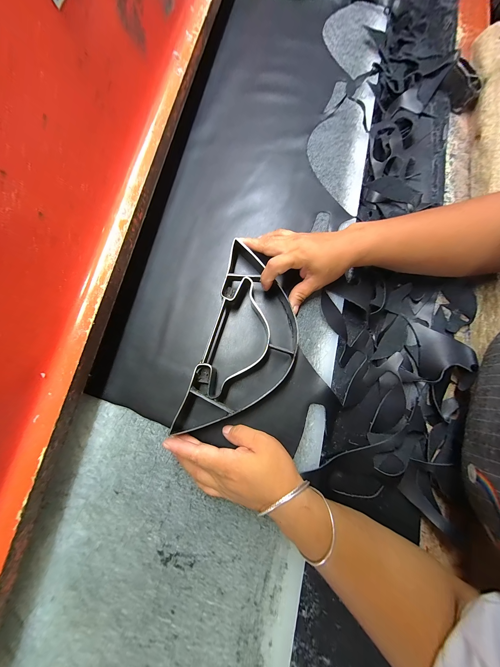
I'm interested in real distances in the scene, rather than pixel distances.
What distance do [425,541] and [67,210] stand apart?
567mm

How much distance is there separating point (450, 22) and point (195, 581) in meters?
1.056

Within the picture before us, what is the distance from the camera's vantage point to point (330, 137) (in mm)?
385

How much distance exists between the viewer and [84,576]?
10.08 inches

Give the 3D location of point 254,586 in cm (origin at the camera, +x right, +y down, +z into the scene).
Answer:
(0.5, 29.4, 25.0)

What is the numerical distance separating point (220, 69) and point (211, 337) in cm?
52.0

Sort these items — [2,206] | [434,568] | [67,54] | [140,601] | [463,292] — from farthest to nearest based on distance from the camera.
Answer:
[463,292], [140,601], [434,568], [67,54], [2,206]

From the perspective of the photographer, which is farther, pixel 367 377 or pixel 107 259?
pixel 367 377

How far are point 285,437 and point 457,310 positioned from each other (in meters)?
0.321

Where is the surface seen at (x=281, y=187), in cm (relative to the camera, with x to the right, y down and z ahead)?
(5.4, -25.2, 37.1)

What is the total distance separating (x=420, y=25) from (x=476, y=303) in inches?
24.54

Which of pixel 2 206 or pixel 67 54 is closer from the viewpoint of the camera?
pixel 2 206

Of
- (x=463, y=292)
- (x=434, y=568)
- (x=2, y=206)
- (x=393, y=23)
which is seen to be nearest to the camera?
(x=2, y=206)

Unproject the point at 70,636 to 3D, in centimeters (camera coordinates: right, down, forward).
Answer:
(-20.4, 34.5, 24.4)

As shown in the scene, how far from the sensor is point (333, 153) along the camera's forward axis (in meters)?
0.374

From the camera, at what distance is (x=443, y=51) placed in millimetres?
421

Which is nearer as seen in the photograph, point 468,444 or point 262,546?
point 468,444

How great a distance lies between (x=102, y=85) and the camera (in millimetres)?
241

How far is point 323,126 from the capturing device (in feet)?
1.281

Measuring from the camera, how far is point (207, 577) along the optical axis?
0.830 feet

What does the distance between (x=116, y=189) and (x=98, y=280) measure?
122 millimetres

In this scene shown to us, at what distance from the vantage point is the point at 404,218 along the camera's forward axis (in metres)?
0.278

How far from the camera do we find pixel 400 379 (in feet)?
1.013
